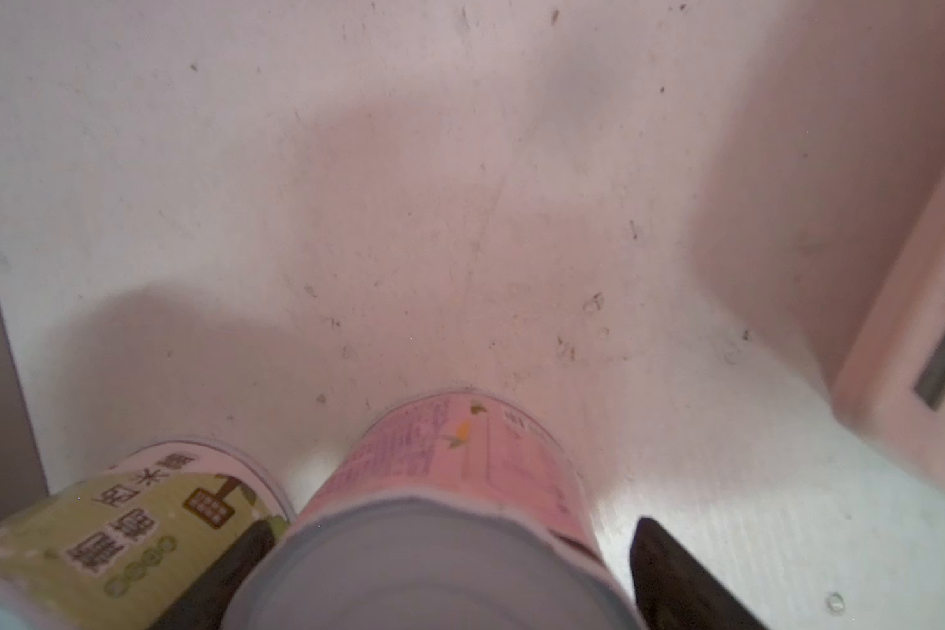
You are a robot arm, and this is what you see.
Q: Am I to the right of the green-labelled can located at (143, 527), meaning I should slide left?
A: Yes
